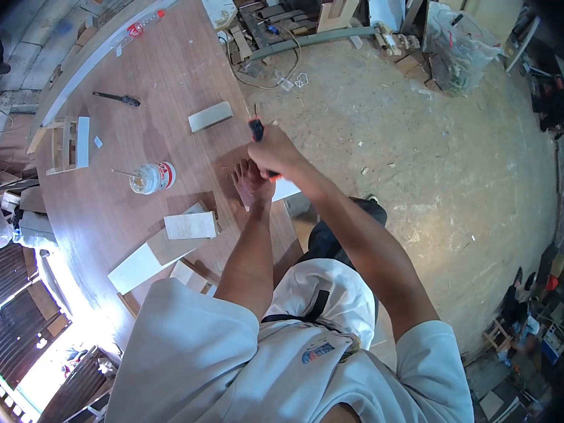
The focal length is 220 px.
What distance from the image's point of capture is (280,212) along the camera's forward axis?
584 millimetres

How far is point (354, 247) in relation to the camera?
0.297m

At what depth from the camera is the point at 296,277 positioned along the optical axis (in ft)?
1.551

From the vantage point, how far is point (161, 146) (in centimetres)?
56.3

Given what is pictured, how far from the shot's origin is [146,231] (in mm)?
620

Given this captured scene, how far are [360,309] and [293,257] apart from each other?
241 mm

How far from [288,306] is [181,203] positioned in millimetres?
416

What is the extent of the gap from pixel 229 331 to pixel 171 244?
48.4 cm

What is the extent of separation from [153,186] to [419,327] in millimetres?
606

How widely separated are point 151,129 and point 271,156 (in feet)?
1.562

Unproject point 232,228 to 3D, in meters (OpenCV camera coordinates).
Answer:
(-0.139, 0.046, 0.601)

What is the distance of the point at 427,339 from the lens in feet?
0.602

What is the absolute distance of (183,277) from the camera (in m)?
0.623

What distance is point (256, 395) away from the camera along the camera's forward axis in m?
0.129

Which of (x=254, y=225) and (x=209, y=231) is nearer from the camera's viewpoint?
(x=254, y=225)

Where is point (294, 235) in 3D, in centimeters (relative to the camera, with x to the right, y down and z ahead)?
(3.4, 6.7, 60.1)

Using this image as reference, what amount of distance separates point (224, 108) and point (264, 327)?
0.512 meters

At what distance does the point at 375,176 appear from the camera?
1.287 metres

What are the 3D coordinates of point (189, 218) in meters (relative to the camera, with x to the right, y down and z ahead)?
(-0.247, 0.017, 0.542)
